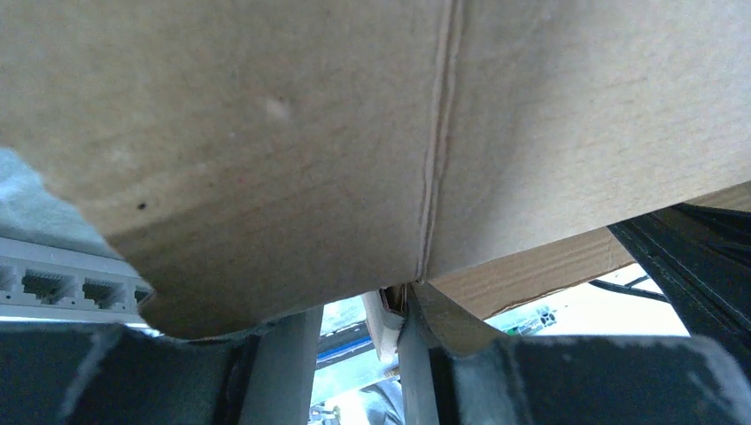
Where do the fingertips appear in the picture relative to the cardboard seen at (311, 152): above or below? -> below
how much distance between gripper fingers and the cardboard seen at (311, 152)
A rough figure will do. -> approx 4in
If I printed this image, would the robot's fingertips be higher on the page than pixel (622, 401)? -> yes
